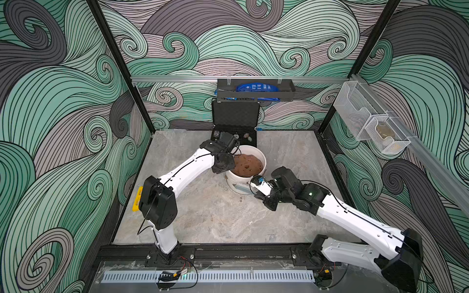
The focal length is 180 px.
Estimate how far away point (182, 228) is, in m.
0.82
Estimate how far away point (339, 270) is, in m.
0.72
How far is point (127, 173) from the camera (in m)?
0.98
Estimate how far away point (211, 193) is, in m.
0.94
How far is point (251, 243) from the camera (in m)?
0.80
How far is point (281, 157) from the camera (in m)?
1.09
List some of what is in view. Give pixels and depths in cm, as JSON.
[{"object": "green white scrub brush", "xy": [242, 186], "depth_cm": 75.0}, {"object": "black poker chip case", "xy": [240, 119], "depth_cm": 115.2}, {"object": "white slotted cable duct", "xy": [108, 276], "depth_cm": 70.4}, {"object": "brown mud filling", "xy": [248, 165], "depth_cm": 92.0}, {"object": "black front base rail", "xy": [148, 254], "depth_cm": 73.8}, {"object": "blue object on shelf", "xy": [242, 88], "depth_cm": 94.6}]
